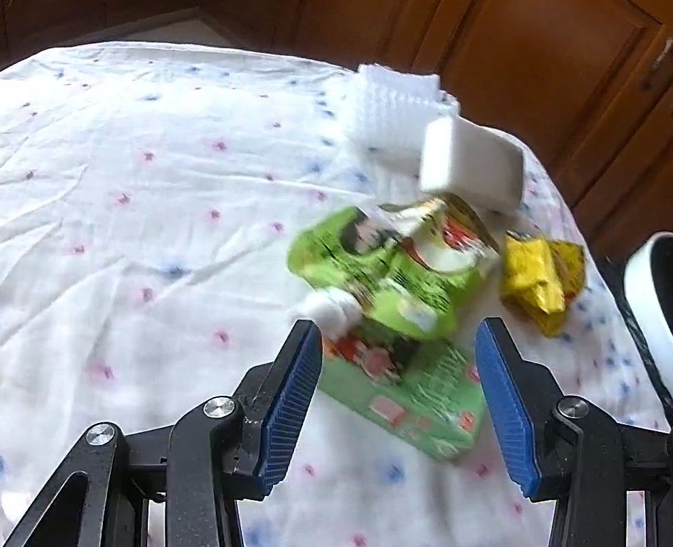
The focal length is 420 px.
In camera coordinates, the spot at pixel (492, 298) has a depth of 24.9 cm.
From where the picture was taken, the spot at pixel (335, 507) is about 16.4 cm away.
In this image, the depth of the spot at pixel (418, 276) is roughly 19.4 cm.
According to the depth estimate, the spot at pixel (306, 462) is 17.3 cm from the camera.
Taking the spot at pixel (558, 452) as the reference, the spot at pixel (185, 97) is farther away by 21.9 cm.
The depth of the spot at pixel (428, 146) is 25.2 cm.
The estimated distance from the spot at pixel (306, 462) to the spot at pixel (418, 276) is 10.0 cm.
